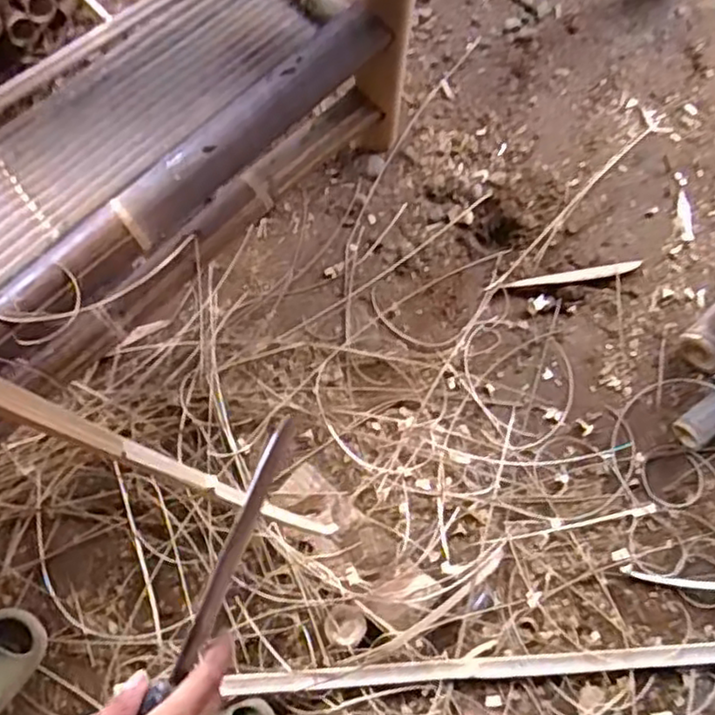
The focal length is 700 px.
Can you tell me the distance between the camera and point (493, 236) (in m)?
1.26

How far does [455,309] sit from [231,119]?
1.602 feet

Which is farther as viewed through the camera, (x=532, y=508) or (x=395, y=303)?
(x=395, y=303)

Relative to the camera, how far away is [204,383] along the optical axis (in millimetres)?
1166

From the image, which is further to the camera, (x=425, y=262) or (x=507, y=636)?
(x=425, y=262)

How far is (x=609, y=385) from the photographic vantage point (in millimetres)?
1165

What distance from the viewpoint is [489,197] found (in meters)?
1.27

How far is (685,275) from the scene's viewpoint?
1.23 meters

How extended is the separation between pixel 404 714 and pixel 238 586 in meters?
0.31

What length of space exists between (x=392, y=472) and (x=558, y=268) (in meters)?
0.47

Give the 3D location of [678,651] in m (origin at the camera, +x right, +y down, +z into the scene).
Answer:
(0.487, 0.446, 1.017)

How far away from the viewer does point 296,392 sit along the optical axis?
116.1cm

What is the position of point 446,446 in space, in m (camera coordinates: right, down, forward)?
(0.147, 0.147, 1.137)

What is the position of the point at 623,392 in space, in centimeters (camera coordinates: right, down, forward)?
(44.8, 6.0, 115.8)

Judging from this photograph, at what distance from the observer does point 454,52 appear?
4.482 feet

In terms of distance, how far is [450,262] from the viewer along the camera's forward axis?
1243 mm

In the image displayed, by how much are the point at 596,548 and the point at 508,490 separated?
0.17 metres

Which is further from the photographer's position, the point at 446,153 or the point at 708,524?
the point at 446,153

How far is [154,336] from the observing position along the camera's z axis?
1195mm

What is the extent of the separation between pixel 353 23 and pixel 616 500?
825 millimetres

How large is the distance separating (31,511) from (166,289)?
1.351 ft
